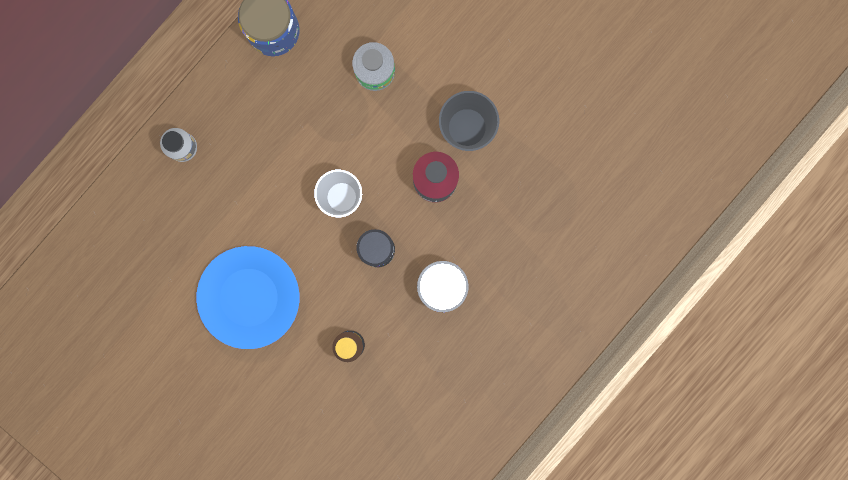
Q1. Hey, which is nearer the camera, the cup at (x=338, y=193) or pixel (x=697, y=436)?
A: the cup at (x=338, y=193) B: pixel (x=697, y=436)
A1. A

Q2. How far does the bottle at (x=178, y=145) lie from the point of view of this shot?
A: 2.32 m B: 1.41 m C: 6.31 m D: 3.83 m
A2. A

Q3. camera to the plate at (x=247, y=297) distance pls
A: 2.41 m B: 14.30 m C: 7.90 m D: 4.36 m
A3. A

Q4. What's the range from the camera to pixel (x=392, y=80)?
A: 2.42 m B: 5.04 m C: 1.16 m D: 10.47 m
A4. A

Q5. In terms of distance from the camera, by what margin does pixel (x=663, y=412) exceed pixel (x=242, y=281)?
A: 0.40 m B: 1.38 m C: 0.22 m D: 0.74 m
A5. D

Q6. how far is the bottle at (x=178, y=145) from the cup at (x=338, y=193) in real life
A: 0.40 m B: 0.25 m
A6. B

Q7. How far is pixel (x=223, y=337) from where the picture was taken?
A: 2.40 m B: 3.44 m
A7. A

